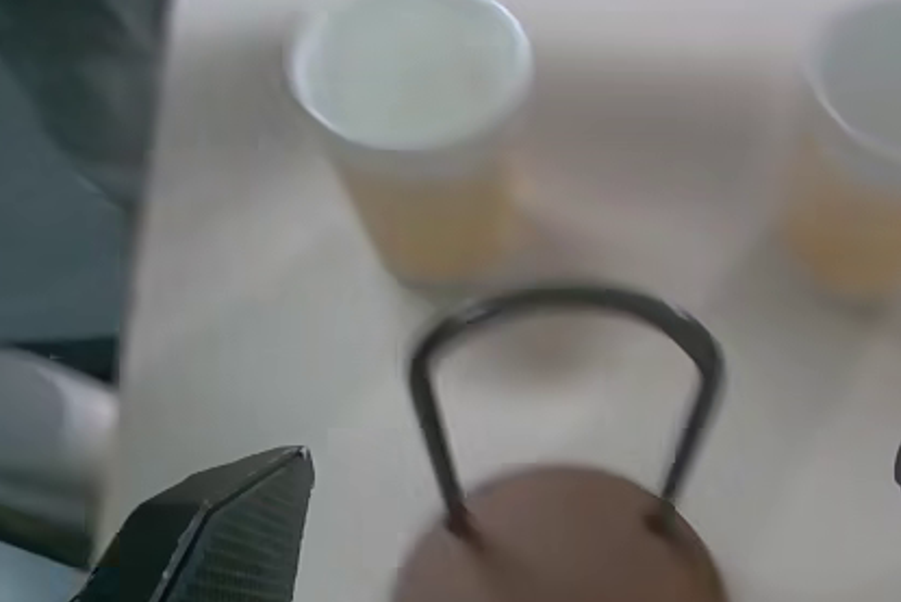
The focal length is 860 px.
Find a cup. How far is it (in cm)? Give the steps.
Location: (413, 72)
Endpoints: (339, 175), (530, 75)
Apparent span = sqrt((530 - 339)^2 + (175 - 75)^2) = 216 px
Physical span: about 6.7 cm
Depth = focal length * physical span / apparent span = 860 * 6.7 / 216 = 26.7 cm
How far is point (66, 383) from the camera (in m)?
0.459
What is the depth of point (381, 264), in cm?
33.0
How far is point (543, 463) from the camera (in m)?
0.292
